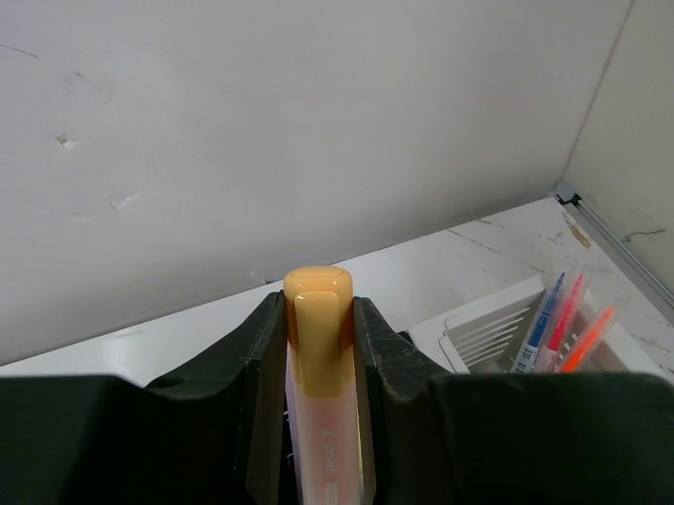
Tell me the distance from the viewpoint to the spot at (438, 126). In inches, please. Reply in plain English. The depth is 14.8 inches.
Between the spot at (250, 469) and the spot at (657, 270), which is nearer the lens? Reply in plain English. The spot at (250, 469) is closer to the camera.
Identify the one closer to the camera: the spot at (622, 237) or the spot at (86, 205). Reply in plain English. The spot at (86, 205) is closer.
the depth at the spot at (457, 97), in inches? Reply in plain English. Estimated at 14.1 inches.
